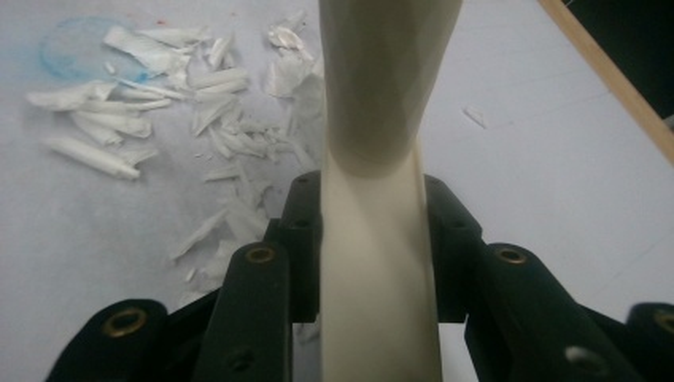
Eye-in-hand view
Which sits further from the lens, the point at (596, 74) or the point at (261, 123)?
The point at (596, 74)
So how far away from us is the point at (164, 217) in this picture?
14.4 cm
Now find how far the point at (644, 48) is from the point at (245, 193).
177.6 cm
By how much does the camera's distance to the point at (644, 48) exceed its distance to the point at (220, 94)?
114.6 cm
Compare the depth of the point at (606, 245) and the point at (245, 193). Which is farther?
The point at (606, 245)
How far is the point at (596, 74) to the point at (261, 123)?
32.9 cm
